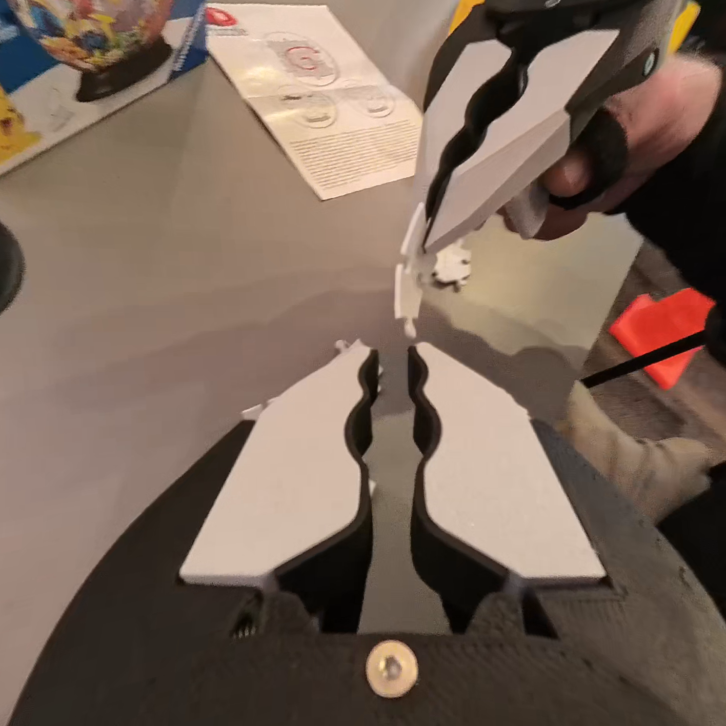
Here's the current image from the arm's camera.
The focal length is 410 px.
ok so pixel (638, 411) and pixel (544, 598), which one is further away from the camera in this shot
pixel (638, 411)
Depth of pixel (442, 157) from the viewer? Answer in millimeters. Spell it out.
one hundred fifty-four millimetres
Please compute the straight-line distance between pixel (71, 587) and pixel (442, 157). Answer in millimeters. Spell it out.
two hundred twenty-four millimetres
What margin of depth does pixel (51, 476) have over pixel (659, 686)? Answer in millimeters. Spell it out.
one hundred forty-three millimetres
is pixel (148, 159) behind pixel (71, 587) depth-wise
yes
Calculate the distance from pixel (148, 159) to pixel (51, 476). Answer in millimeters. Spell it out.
one hundred ninety-nine millimetres
